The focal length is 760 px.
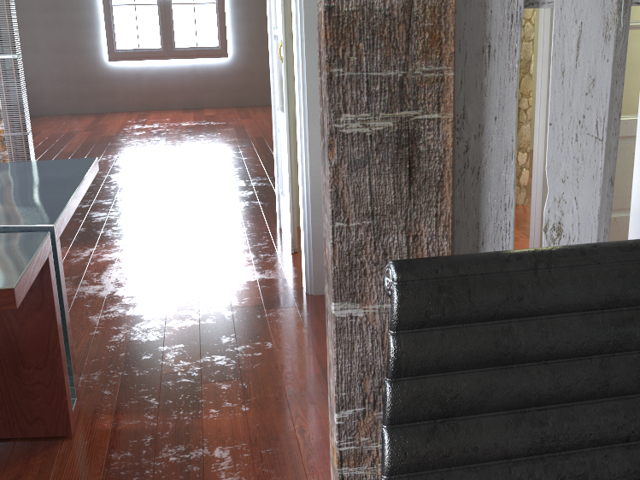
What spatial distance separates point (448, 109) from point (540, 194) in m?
2.82

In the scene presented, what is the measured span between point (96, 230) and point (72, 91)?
616 centimetres

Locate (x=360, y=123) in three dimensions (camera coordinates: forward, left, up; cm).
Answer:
(102, -5, 16)

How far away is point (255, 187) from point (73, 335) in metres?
2.71

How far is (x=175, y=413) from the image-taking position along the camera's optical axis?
2.55m

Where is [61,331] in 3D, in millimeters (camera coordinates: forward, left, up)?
(2375, 795, -282)

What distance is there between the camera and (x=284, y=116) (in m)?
3.96

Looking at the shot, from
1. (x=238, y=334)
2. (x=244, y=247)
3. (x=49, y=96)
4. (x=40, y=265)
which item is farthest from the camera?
(x=49, y=96)

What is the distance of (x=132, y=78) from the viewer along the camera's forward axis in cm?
1032

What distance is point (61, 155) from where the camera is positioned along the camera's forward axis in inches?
288

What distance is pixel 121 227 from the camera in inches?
188

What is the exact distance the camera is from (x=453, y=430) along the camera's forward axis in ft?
2.67

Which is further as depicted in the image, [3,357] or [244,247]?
[244,247]

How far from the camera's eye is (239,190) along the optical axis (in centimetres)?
566

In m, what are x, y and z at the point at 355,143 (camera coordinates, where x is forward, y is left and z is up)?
(1.03, -0.05, 0.13)

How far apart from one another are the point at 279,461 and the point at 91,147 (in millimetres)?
6056

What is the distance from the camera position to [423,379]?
31.7 inches

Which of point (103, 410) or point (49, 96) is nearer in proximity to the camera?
point (103, 410)

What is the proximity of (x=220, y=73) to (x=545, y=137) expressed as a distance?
752 cm

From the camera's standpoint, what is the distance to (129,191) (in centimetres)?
572

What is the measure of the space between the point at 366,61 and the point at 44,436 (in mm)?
1902

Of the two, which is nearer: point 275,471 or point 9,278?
point 9,278

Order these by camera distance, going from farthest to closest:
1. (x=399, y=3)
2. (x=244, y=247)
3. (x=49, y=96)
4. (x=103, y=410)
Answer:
1. (x=49, y=96)
2. (x=244, y=247)
3. (x=103, y=410)
4. (x=399, y=3)
